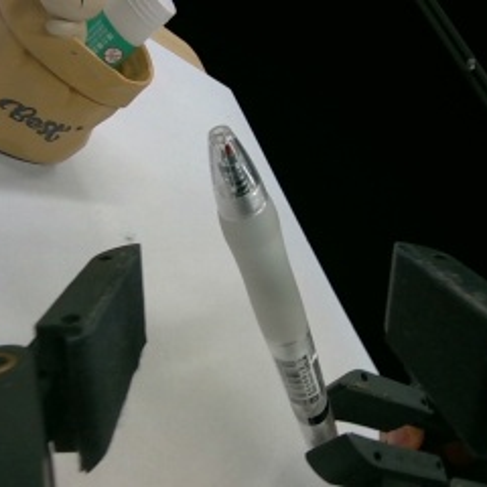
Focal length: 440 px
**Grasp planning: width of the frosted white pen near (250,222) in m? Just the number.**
0.010

